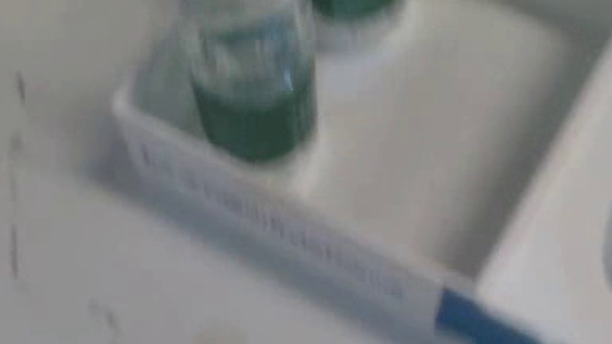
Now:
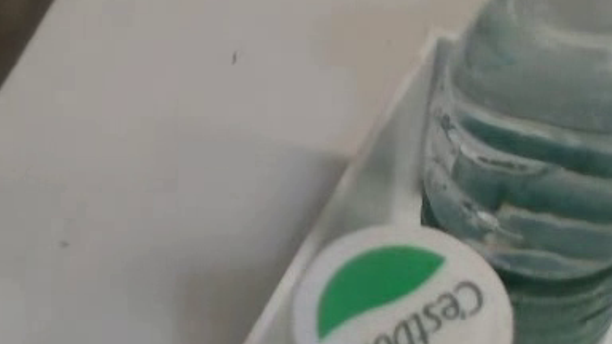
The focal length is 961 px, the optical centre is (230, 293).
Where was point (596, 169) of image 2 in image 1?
out of view
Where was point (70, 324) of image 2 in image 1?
[98, 9]
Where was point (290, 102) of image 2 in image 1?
out of view
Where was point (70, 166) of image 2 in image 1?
out of view
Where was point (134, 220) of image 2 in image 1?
out of view
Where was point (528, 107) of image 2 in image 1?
out of view
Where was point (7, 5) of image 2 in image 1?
out of view
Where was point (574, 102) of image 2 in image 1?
out of view
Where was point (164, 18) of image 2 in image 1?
out of view
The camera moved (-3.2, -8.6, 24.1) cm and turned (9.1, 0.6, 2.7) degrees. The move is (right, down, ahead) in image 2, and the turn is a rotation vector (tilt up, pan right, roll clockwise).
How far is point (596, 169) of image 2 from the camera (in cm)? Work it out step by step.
Match in image 1: out of view, so can't triangulate
Estimated depth ~ 21.3 cm
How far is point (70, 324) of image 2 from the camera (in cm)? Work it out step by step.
Match in image 1: (98, 9)
Lens distortion: small
Corrected for the turn = (98, 9) rotated by (-9.1, -0.6, -2.7) degrees = (83, 175)
Shift in y = 175 - 324 = -149 px
Pixels from centre = 175 - 293 = -118 px
Depth = (focal length * move down - pixels from centre * move ahead) / shift = (961 * (-8.6) - (-118) * 24.1) / (-149) = (-8264.6 - (-2843.8)) / (-149) = -5420.8 / (-149) = 36.4 cm
